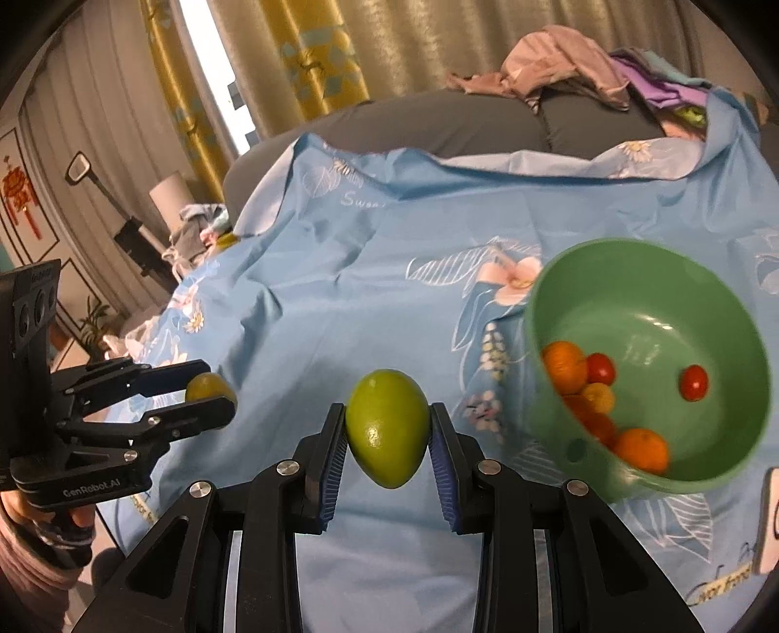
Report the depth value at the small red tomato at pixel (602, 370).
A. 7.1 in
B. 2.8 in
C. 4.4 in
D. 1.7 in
A
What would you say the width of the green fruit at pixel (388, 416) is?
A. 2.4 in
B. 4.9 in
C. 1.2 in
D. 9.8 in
C
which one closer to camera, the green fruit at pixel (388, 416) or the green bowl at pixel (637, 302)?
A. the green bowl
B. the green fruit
B
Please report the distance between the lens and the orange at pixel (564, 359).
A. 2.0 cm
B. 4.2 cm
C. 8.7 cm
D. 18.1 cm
D
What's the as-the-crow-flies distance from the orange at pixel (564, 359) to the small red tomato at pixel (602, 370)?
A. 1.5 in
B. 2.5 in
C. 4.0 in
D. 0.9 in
A
